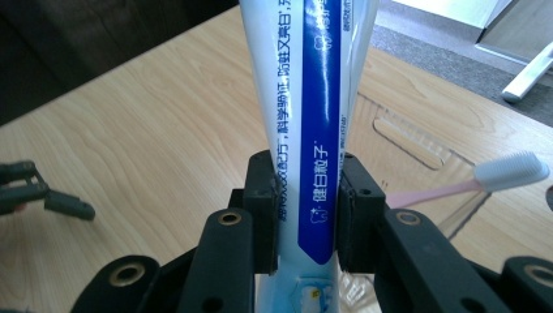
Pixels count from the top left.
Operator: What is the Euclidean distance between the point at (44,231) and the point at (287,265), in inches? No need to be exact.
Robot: about 13 in
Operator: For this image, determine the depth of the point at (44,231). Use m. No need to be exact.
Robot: about 0.29 m
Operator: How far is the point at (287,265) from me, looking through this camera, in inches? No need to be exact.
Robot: about 3 in
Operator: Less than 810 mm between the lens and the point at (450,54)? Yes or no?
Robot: no
